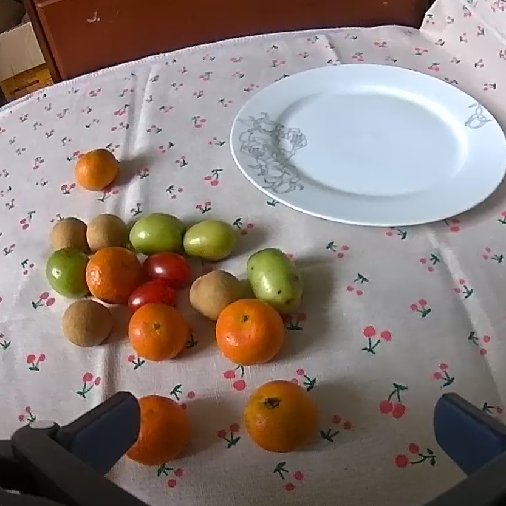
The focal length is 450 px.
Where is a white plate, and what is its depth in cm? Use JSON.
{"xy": [355, 144], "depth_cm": 32.0}
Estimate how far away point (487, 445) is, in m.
0.094
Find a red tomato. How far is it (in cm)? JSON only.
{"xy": [169, 267], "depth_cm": 24.9}
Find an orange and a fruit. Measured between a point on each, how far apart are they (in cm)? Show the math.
Orange: at (250, 333), depth ≈ 20.8 cm
Fruit: at (280, 409), depth ≈ 18.2 cm
Offset in the image plane ≈ 3.3 cm
Depth offset = 20.8 - 18.2 = 2.6 cm
Total distance = √(offset in the image plane² + depth offset²) = √(3.3² + 2.6²) = 4.2 cm
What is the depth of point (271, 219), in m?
0.284
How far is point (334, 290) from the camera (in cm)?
24.6
